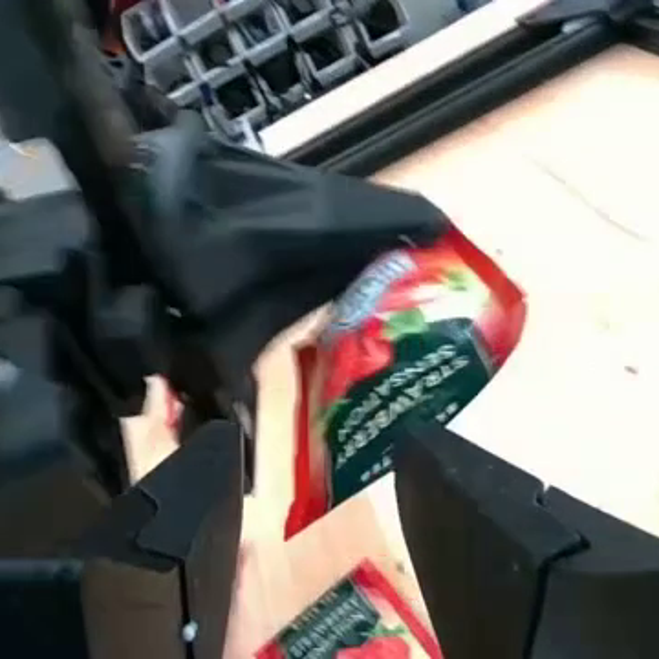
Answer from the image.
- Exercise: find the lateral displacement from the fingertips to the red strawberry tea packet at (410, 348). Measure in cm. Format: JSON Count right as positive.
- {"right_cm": 2.5}
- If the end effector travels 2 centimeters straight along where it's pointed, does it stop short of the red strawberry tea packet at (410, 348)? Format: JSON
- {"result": true}
